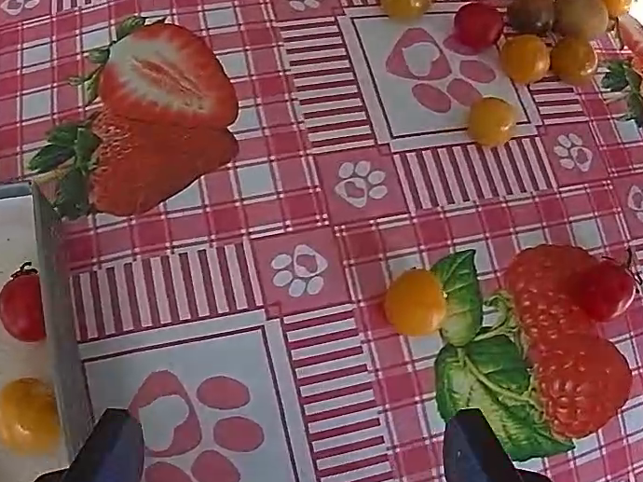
> How far does the yellow tomato near (414, 303) lie from the point of view of this shot, in centimeters? Digits only.
18.1
> The yellow tomato near (414, 303) width, in centimeters? Digits only.
2.1
> Checking: how far is the small round red cherry tomato near (481, 21) from my camera right now, in centimeters? Digits only.
21.6
